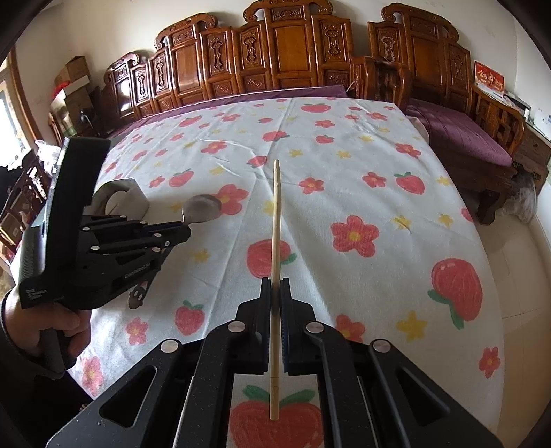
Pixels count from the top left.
Camera-to-worktop at (x=346, y=154) range in centimetres? Digits only. -> 33.4
Can you tell me which is farther away, the surface at (x=327, y=53) or the surface at (x=298, y=265)? -> surface at (x=327, y=53)
At what distance from the camera does the spoon at (x=202, y=208) appear in centimetres? Digits only. -> 23.5
the depth at the surface at (x=226, y=155) in centimetres? Digits only. -> 38.0
I want to know how far the worktop at (x=346, y=154) is from the spoon at (x=202, y=208). Report lengths in centimetres. Digits only. -> 24.6
What's the depth of the surface at (x=172, y=245) in this frame in centimetres? Digits only. -> 19.1
